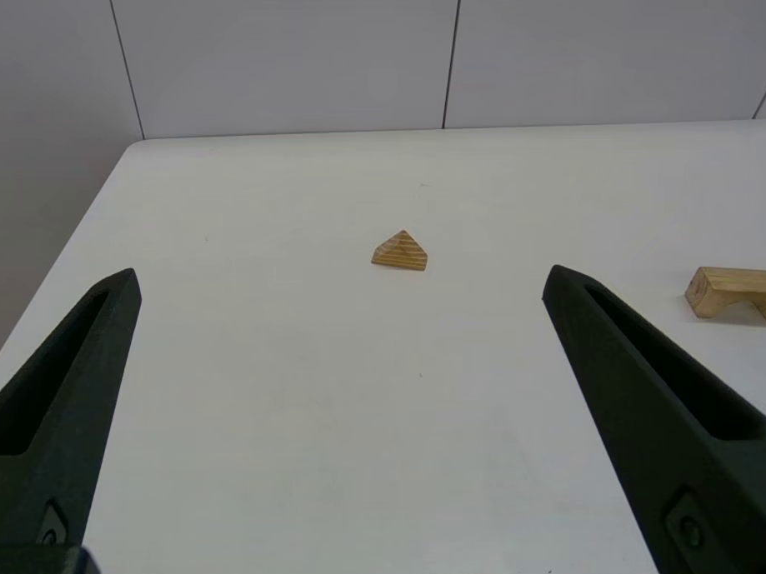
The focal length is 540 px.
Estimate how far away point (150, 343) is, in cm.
41.9
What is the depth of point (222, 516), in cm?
30.7
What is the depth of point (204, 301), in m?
0.454
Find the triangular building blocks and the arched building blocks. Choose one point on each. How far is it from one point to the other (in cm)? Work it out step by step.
Triangular building blocks: pixel (400, 252), depth: about 48.2 cm
Arched building blocks: pixel (743, 292), depth: about 39.4 cm
Difference in the image plane: about 24.3 cm
Depth difference = 48.2 - 39.4 = 8.8 cm
Distance = sqrt(difference in the image plane^2 + depth difference^2) = sqrt(24.3^2 + 8.8^2) = 25.8 cm
